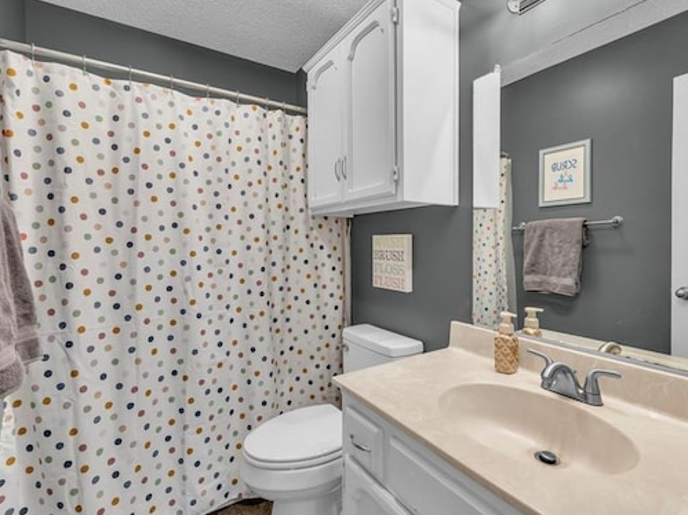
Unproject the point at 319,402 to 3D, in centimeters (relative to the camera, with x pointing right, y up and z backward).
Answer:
(-14, -83, -201)

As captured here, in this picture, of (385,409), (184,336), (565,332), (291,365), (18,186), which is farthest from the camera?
(291,365)

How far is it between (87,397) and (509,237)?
173 cm

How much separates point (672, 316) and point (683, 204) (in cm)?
26

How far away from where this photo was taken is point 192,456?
5.44 feet

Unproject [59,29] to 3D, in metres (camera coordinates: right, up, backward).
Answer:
(-1.40, 1.13, -1.69)

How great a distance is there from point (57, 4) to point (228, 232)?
4.56 feet

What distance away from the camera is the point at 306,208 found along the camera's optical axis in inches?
75.5

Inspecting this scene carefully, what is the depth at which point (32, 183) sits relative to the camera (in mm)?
1325

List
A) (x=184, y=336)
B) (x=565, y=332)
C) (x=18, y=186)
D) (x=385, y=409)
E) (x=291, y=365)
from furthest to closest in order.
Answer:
1. (x=291, y=365)
2. (x=184, y=336)
3. (x=18, y=186)
4. (x=565, y=332)
5. (x=385, y=409)

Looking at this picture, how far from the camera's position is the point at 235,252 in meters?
1.75

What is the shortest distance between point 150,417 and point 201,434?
249 millimetres

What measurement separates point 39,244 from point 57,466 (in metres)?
0.87

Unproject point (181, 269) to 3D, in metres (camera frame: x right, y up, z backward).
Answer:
(-0.76, -0.05, -1.62)

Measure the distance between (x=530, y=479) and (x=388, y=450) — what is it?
36 cm

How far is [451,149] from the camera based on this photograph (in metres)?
1.29

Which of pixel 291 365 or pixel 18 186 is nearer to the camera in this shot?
pixel 18 186

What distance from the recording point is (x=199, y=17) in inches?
68.9

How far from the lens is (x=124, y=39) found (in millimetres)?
1826

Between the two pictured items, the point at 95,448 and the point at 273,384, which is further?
the point at 273,384

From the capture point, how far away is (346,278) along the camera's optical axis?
2068 mm

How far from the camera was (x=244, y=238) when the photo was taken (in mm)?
1768

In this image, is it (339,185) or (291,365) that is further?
(291,365)
